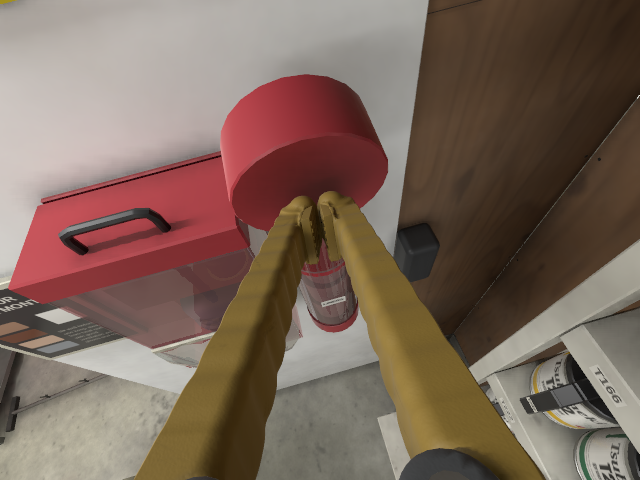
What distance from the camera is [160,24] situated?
31.0 cm

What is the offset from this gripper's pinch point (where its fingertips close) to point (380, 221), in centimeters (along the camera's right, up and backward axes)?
(13.2, 2.7, -44.9)

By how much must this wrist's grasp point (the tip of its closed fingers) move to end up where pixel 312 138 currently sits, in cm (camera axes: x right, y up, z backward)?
(-0.5, 5.2, 3.4)

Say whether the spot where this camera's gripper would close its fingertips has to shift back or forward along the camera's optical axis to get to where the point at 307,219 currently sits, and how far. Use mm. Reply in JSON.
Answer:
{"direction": "back", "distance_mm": 39}

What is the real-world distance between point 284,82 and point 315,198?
91 millimetres

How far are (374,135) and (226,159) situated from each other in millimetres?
112

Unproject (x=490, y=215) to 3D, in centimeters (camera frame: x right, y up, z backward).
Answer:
(44.0, 6.3, -80.6)

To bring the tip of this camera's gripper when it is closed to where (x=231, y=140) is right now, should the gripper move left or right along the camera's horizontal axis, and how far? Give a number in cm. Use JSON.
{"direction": "left", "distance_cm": 6.4}

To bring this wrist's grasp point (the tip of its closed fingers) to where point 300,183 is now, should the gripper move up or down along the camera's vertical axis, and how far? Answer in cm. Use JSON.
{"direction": "up", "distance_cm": 3.0}

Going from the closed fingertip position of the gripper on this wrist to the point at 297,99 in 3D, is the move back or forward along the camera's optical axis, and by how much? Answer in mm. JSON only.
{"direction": "back", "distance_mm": 22}

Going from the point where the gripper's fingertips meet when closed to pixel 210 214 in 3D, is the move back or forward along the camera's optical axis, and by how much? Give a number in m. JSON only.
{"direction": "forward", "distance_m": 0.143}

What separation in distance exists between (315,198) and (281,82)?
0.091 m

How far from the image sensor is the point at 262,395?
98 mm

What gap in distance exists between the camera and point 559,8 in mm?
409

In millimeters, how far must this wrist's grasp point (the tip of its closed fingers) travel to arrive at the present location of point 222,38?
247

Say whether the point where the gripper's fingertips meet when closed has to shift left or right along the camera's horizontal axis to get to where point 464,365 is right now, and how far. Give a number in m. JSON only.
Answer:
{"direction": "right", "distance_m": 0.036}

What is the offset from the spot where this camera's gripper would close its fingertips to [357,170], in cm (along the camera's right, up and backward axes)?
(2.9, 4.1, -1.1)

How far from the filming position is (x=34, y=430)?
191.2 centimetres

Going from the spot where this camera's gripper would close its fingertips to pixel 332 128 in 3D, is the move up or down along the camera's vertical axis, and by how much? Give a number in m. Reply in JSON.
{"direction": "up", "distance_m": 0.059}

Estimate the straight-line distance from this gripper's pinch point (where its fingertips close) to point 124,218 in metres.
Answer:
0.236
